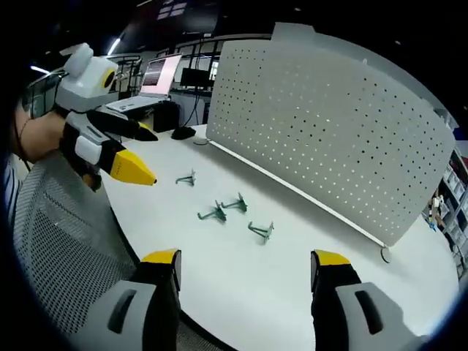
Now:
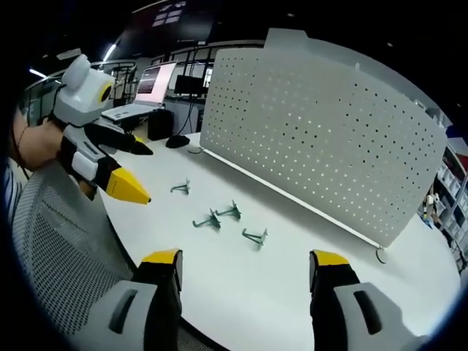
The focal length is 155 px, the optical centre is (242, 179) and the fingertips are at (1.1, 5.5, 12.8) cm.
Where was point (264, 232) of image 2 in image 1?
[270, 225]
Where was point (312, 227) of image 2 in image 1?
[318, 223]
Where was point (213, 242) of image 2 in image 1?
[218, 235]
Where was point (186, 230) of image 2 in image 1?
[191, 222]
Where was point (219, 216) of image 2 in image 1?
[225, 209]
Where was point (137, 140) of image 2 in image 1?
[141, 126]
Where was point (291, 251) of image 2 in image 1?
[296, 247]
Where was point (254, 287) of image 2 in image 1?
[258, 281]
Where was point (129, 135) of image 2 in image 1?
[133, 121]
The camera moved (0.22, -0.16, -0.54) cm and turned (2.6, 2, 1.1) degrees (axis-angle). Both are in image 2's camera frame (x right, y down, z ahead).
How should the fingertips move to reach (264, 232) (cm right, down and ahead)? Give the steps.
Match in image 1: (270, 225)
Lens distortion: small
With the camera's turn undone = (270, 225) rotated by (-2.6, -2, -1.1) degrees = (266, 232)
Parallax in x = 266 - 264 = 2 px, too small to triangulate
Depth ≈ 26.4 cm
Right of the camera ≈ 3.9 cm
Down from the camera ≈ 9.5 cm
Offset = (right, down, depth) - fingertips = (3.9, 9.5, 26.4) - (1.1, 5.5, 12.8) = (2.8, 4.0, 13.6) cm
Would closing now pinch that exact spot? no
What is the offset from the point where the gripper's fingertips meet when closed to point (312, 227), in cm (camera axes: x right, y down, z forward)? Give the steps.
Match in image 1: (318, 223)
Lens distortion: too large to triangulate
Depth ≈ 32.0 cm
Right of the camera ≈ 16.2 cm
Down from the camera ≈ 11.2 cm
Offset = (right, down, depth) - fingertips = (16.2, 11.2, 32.0) - (1.1, 5.5, 12.8) = (15.1, 5.7, 19.2) cm
Would closing now pinch that exact spot? no
